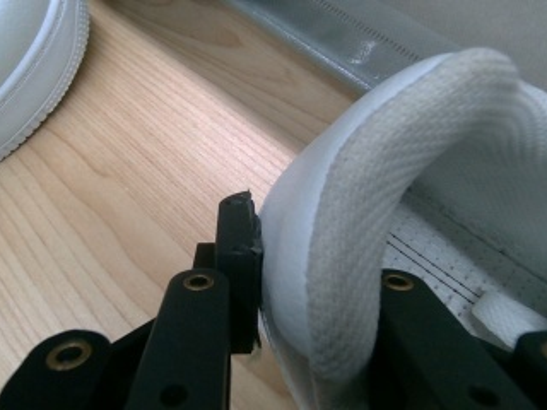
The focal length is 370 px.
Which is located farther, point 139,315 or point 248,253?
point 139,315

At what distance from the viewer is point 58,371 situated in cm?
5.4

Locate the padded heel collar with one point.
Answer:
[387, 195]

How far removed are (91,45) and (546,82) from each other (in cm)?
22.2

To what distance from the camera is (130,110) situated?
0.609 ft

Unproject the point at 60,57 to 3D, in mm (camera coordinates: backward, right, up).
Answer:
(-172, -103, 72)

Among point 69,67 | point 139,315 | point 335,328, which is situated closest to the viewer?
point 335,328

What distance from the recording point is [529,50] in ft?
0.558

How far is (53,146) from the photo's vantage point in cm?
18.4

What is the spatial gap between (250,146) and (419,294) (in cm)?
11.7

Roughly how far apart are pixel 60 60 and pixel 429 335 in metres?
0.193

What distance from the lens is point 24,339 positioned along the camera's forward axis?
158mm

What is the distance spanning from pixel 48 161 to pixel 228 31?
0.377 ft

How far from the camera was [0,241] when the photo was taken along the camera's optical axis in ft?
0.563

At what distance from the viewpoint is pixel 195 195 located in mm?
170

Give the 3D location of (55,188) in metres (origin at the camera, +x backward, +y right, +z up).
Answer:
(-0.177, -0.109, 0.008)

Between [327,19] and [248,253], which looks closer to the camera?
[248,253]

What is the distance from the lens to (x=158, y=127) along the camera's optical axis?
0.181m
